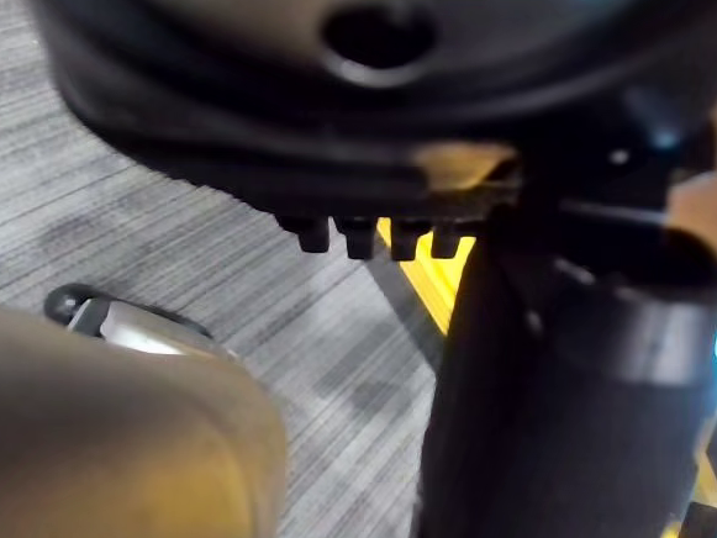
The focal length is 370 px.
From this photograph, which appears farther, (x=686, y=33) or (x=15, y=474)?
(x=15, y=474)

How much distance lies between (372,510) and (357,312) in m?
0.371

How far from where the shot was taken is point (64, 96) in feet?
0.181

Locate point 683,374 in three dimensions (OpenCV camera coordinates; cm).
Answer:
(3.5, 1.1, 3.7)

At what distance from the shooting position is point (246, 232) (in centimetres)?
62.5

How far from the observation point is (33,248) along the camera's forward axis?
518mm

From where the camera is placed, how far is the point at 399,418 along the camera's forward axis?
0.714 m

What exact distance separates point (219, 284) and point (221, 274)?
1.6 centimetres

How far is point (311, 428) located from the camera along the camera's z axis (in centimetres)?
63.4

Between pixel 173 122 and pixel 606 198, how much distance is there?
0.058m

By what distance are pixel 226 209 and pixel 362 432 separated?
0.463m

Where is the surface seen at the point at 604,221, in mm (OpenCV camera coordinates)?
(32, -6, 46)

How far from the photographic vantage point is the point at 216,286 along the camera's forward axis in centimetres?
59.7

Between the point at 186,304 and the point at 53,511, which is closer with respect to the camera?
the point at 53,511

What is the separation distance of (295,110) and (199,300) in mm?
592

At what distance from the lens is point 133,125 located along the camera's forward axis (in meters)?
0.051

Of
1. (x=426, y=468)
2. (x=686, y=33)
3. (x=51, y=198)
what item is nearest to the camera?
(x=686, y=33)

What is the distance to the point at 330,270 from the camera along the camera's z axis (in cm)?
68.0

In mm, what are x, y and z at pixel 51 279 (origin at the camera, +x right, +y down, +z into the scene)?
(-414, 15, 520)

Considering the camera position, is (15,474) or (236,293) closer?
(15,474)

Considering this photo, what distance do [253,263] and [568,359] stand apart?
61.8cm

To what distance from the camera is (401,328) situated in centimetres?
73.6

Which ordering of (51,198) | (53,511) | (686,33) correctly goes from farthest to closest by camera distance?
1. (51,198)
2. (53,511)
3. (686,33)
